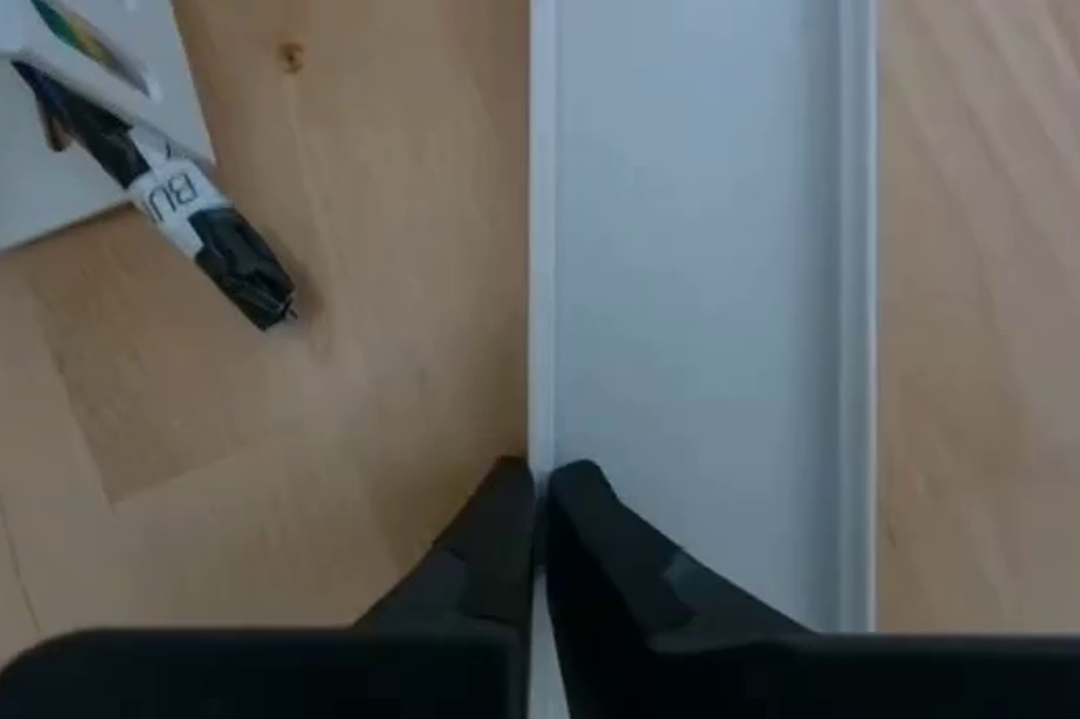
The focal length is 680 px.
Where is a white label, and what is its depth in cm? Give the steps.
Position in the image: (173, 190)
Endpoints: (158, 225), (204, 177)
Size in the image = √((204 - 158)² + (225 - 177)²) = 66 px
Actual size ≈ 1.0 cm
Depth = focal length × actual size / size in the image = 680 × 1.0 / 66 = 10.3 cm
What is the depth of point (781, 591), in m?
0.11
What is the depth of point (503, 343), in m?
0.11
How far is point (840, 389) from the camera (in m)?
0.10
